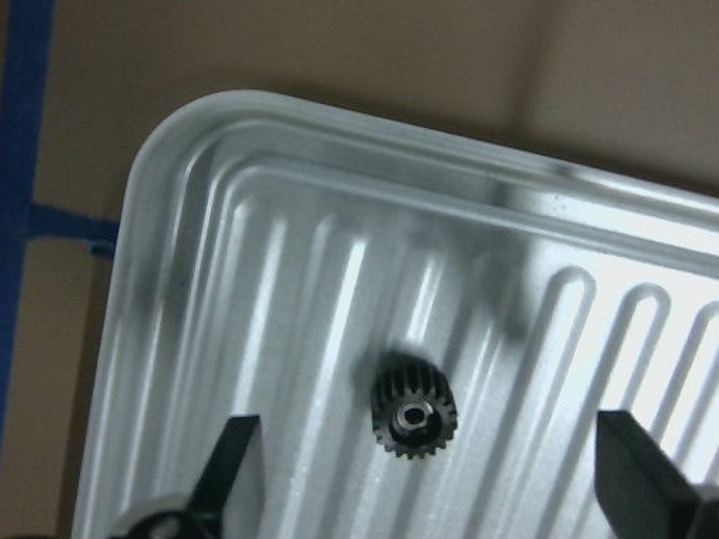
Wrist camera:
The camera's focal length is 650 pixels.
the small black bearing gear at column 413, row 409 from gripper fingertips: 0.7 centimetres
